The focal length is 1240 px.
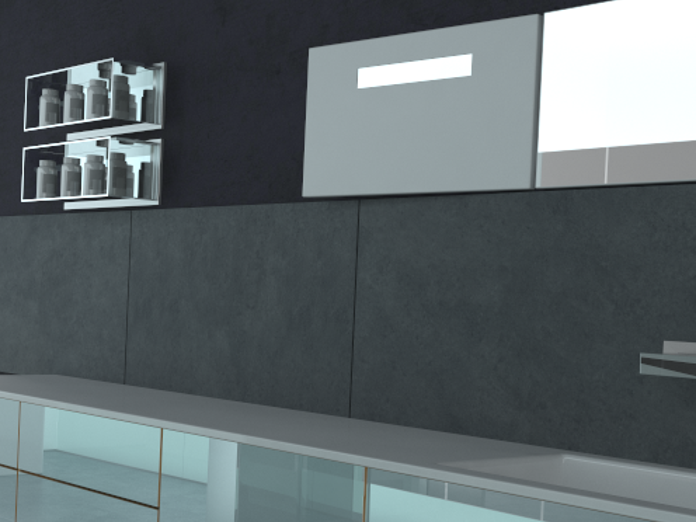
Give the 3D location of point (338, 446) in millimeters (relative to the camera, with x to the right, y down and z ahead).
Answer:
(-27, 528, 3531)

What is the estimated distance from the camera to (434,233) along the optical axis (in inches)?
165

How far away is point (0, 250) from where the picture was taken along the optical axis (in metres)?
6.28

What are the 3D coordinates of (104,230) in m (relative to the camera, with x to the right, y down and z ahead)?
(-1.11, -0.14, 5.60)

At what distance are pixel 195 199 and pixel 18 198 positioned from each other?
1.48 meters

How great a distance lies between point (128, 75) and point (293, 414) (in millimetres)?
1717

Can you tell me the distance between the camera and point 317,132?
176 inches

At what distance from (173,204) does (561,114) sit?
1.99 metres

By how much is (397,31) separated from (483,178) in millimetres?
699

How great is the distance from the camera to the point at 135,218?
17.8 feet

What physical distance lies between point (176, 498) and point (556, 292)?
135 centimetres

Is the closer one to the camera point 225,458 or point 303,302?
point 225,458

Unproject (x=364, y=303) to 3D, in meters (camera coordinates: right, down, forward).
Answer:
(0.05, 0.15, 4.40)

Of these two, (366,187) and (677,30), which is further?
(366,187)

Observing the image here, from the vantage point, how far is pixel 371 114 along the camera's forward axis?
431 cm

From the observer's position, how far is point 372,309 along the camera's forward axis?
4.37 m

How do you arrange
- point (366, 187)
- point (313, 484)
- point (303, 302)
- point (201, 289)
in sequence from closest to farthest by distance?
1. point (313, 484)
2. point (366, 187)
3. point (303, 302)
4. point (201, 289)

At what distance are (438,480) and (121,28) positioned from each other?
3.18m

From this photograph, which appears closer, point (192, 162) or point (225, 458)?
point (225, 458)

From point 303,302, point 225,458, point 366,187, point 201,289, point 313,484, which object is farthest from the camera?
point 201,289

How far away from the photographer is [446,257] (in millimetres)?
4140

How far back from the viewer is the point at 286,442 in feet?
11.7

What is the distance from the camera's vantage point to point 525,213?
12.9ft
